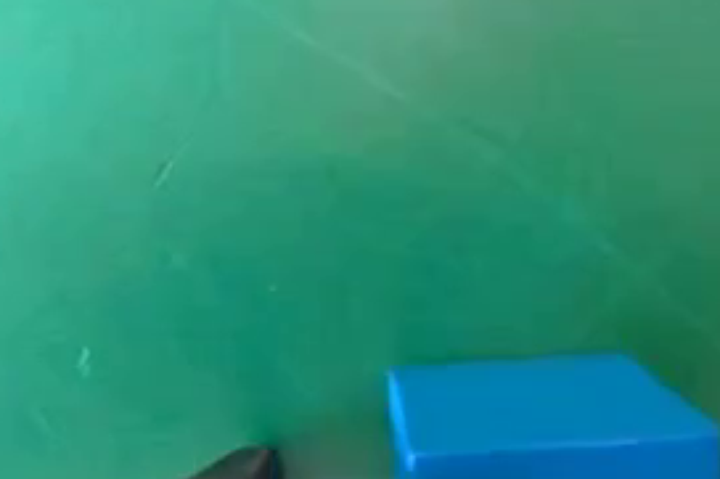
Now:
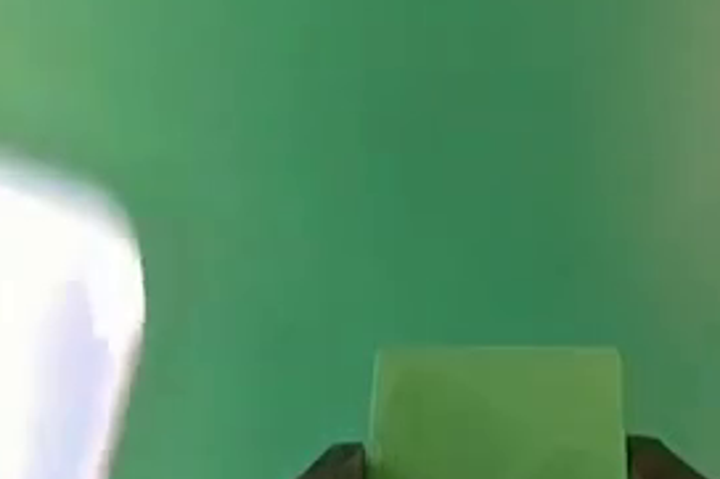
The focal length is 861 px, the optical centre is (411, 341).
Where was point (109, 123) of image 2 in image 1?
out of view
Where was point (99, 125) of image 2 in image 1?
out of view
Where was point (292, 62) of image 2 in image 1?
out of view
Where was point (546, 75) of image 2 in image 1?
out of view
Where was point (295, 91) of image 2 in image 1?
out of view
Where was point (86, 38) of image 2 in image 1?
out of view
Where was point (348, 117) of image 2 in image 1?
out of view
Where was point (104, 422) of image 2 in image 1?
out of view
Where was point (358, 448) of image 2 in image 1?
on the gripper
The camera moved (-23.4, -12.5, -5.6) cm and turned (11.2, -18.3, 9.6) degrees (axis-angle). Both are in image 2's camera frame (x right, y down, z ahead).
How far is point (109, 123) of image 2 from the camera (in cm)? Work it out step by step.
Match in image 1: out of view, so can't triangulate
Depth by eye: about 20.0 cm
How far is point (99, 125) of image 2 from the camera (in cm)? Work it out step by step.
Match in image 1: out of view, so can't triangulate
Depth by eye: about 20.0 cm
